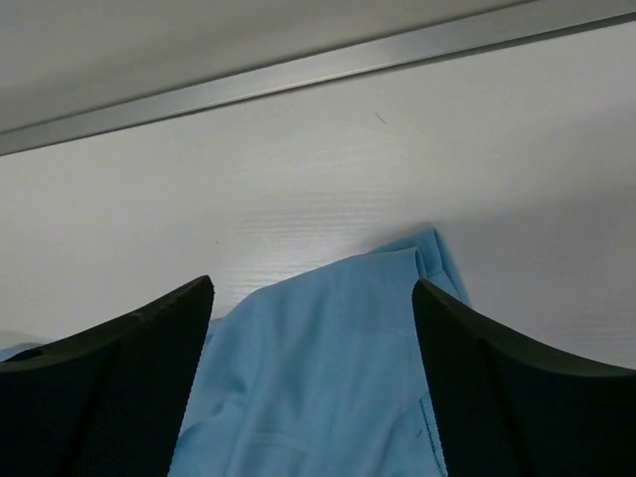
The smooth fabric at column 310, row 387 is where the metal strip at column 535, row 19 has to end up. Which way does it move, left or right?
Left.

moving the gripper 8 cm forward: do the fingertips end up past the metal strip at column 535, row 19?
Nope.

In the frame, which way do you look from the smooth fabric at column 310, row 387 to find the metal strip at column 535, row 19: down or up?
Up.

